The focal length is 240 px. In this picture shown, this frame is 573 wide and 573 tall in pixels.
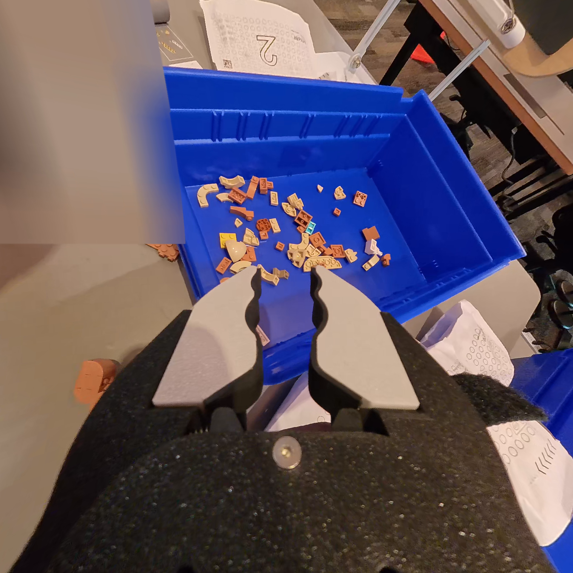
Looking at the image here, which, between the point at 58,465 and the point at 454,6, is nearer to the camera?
the point at 58,465

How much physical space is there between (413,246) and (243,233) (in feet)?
0.743

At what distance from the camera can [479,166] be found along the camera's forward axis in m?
2.177

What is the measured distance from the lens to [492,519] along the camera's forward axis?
0.044 meters

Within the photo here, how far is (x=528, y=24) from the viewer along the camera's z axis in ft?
0.834

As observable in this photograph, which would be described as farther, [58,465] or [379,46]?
[379,46]

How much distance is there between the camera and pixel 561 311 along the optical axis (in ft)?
6.108

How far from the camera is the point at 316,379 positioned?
7.2 cm

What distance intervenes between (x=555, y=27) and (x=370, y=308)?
39.0 cm

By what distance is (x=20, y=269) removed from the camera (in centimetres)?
18.3

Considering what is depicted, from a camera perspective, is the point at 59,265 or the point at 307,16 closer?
the point at 59,265

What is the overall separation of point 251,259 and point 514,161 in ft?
11.318

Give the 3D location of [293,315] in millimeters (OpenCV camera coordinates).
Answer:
(7, 29, 242)

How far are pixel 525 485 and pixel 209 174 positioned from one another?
35.7 centimetres

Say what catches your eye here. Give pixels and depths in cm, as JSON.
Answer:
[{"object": "blue bin", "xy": [434, 192], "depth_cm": 28.5}]

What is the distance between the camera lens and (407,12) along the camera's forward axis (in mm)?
2790

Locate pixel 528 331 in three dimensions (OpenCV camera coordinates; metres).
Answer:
(1.681, 0.309, 1.667)

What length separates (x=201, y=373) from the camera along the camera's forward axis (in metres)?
0.069
